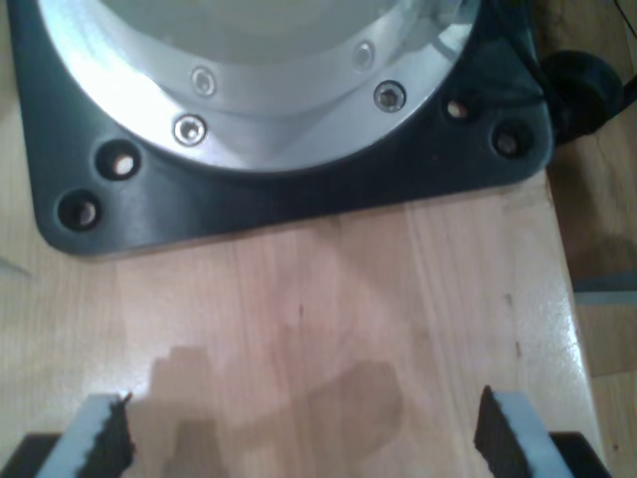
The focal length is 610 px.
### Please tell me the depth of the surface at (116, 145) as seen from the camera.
16.9 centimetres.

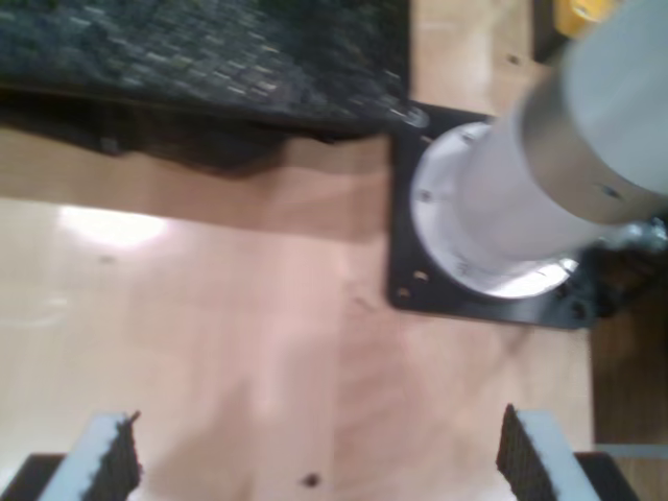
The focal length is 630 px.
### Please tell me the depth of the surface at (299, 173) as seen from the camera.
40.8 centimetres.

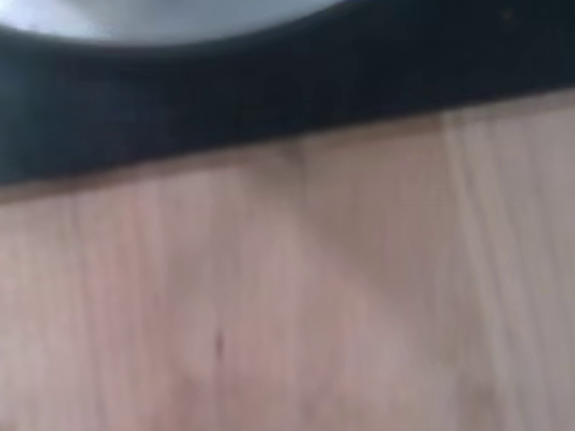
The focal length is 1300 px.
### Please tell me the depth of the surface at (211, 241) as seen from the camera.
17.5 centimetres.

